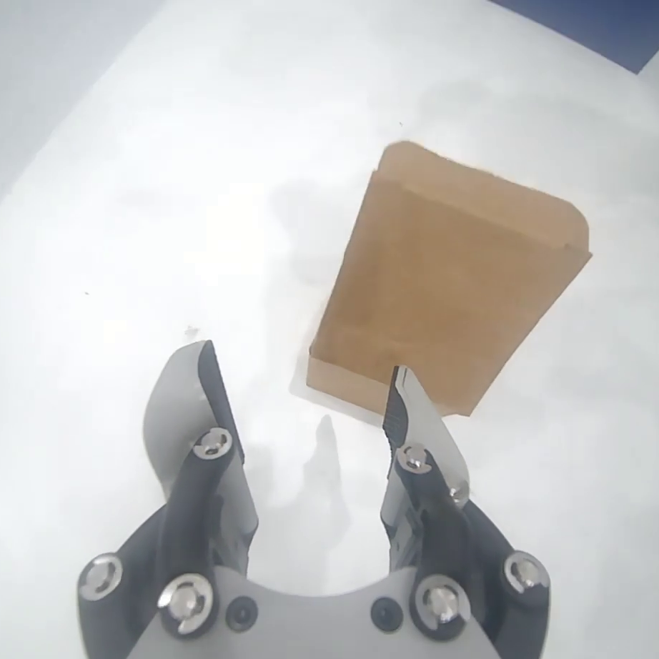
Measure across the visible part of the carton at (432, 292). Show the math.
Real span ≈ 7.9 cm
Edges: (343, 259), (531, 330)
Span in pixels = √((531 − 343)² + (330 − 259)²) = 201 px
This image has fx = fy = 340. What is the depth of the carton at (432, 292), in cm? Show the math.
Distance from the camera = focal length × real span / span in pixels = 340 × 7.9 / 201 = 13.4 cm
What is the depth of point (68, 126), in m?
0.265
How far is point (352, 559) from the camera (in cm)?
21.8
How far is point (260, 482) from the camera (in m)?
0.223
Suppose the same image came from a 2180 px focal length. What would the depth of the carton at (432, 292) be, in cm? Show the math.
Distance from the camera = focal length × real span / span in pixels = 2180 × 7.9 / 201 = 85.7 cm
